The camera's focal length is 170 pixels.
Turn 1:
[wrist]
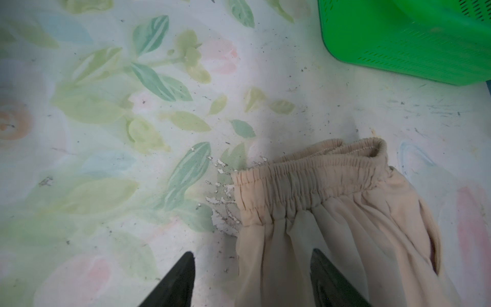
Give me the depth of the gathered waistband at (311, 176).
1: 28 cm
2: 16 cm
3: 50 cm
2

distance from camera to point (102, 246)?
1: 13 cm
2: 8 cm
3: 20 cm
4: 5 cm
1

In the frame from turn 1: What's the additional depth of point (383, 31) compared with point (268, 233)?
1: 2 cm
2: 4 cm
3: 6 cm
1

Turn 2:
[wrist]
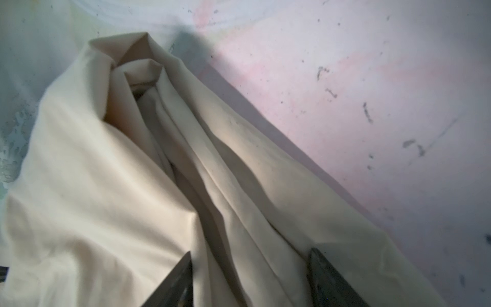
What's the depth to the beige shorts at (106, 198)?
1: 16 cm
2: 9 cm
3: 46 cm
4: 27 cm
2

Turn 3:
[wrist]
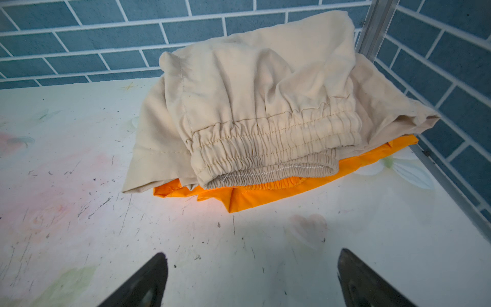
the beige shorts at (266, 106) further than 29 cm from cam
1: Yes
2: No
2

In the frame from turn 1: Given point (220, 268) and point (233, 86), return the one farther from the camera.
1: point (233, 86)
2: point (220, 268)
1

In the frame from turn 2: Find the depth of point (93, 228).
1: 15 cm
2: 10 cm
2

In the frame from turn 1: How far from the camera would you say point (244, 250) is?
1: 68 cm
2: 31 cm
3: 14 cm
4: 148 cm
3

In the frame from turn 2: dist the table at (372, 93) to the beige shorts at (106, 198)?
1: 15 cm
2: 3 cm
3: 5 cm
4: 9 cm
1

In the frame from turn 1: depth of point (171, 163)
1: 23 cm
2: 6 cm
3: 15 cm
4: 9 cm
3

